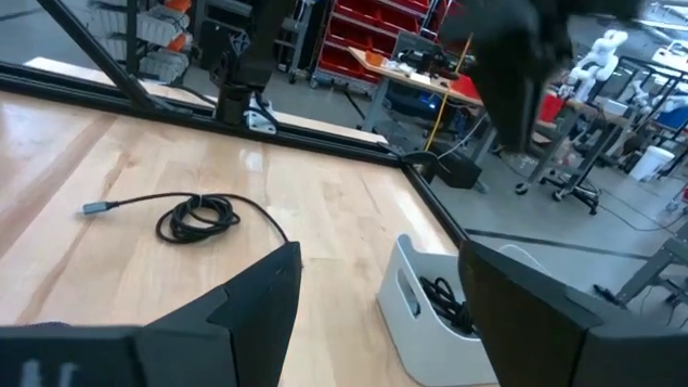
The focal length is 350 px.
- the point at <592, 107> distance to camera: 2775 millimeters
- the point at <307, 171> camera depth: 601 millimeters
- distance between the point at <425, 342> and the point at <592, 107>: 3241 millimeters
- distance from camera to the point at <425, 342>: 303 millimeters
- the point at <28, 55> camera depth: 2430 millimeters
